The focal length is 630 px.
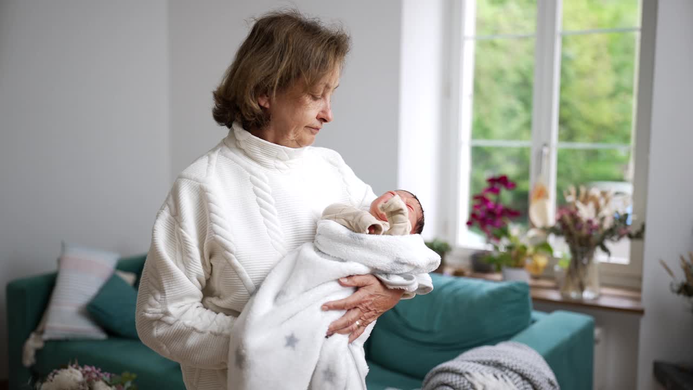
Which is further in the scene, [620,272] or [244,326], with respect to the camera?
[620,272]

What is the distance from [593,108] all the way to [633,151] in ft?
1.10

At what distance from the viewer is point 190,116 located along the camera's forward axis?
157 inches

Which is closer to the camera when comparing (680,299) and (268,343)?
(268,343)

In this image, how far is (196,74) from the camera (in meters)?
3.96

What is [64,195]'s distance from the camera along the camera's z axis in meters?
3.56

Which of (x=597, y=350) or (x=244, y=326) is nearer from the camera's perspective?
(x=244, y=326)

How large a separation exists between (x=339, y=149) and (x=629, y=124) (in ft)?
5.04

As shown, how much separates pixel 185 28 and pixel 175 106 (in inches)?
19.5

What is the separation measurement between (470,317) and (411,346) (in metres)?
0.31

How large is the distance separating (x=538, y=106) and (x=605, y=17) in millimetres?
556

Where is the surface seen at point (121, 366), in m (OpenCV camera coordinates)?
(-1.02, 0.78, 2.86)

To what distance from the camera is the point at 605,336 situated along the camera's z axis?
314 cm

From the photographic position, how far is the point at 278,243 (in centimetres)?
129

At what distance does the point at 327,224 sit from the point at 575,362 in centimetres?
172

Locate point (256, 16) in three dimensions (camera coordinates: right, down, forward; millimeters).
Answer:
(-514, -1024, 3627)

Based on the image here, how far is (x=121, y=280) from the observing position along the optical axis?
3.26 metres

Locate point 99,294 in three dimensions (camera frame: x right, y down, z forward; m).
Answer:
(-1.23, 0.50, 3.13)

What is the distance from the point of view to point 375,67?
11.1ft

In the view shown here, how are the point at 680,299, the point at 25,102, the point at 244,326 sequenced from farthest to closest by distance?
the point at 25,102 → the point at 680,299 → the point at 244,326

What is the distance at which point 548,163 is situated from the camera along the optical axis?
11.3 feet

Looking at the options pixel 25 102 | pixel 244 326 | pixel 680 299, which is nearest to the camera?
pixel 244 326

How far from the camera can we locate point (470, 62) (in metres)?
3.70
